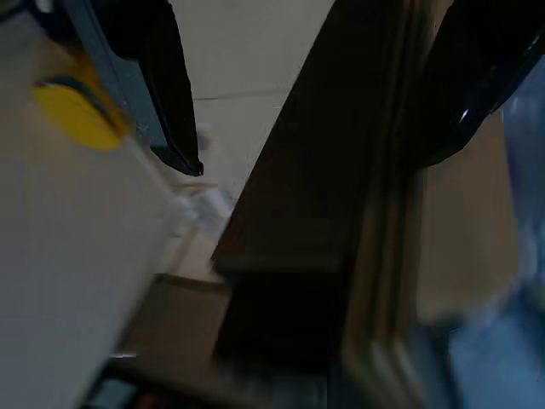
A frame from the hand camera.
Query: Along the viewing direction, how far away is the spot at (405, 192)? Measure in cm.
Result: 9.6
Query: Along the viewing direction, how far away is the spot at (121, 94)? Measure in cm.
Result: 7.3
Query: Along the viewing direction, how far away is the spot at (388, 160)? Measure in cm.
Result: 10.2
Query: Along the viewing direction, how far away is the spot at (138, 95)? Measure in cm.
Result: 7.3
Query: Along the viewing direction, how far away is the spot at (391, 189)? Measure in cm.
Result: 9.7
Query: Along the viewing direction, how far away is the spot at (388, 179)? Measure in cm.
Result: 9.9
